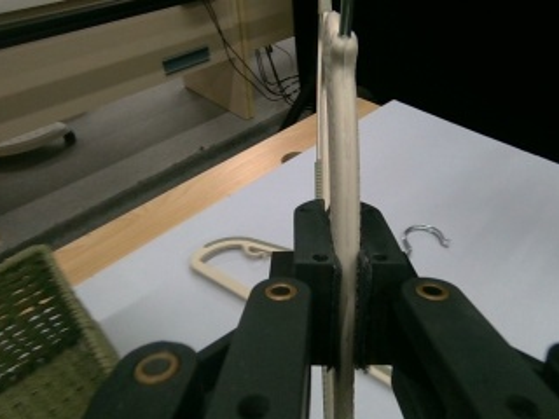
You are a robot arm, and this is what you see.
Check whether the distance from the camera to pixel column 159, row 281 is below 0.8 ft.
No
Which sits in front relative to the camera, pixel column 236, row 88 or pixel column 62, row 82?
pixel column 62, row 82
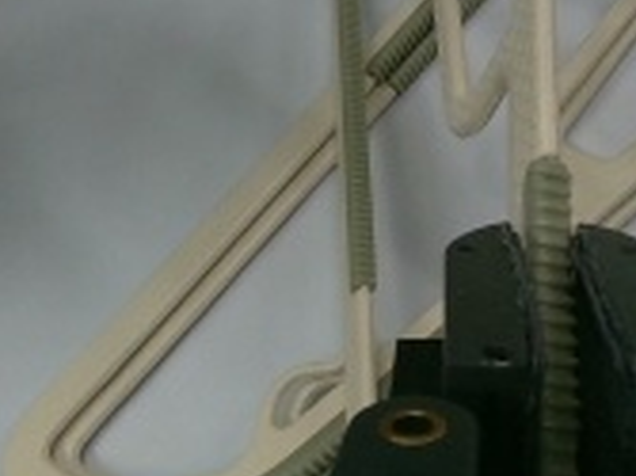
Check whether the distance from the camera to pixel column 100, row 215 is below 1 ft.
Yes
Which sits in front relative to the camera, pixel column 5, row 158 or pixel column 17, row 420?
pixel column 17, row 420
